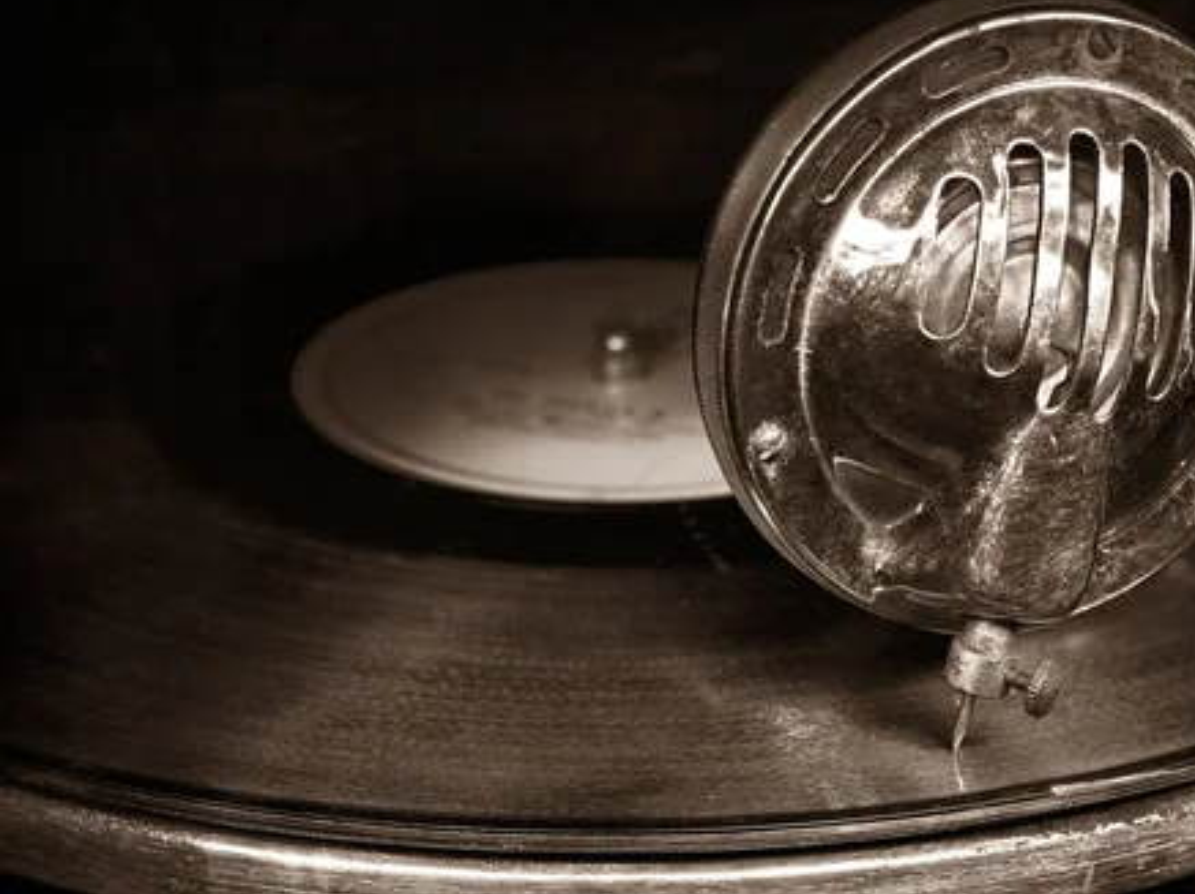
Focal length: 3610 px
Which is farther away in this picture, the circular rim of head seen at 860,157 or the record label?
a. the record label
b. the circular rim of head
a. the record label
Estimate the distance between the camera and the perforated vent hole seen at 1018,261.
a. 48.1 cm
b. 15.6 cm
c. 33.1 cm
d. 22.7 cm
c. 33.1 cm
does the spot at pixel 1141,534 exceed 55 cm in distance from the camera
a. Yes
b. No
b. No
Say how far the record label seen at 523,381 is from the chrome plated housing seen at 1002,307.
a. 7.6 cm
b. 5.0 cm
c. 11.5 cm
c. 11.5 cm
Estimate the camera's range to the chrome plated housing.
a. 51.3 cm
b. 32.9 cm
b. 32.9 cm
